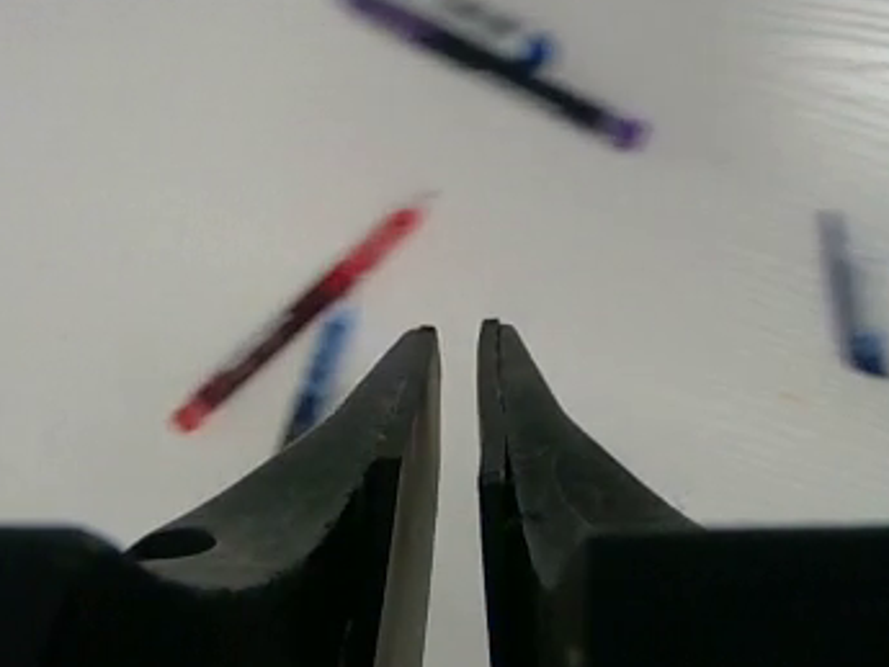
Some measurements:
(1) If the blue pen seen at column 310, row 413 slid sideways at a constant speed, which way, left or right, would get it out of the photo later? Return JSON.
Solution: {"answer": "right"}
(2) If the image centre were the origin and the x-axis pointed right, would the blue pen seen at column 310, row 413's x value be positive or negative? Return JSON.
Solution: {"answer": "negative"}
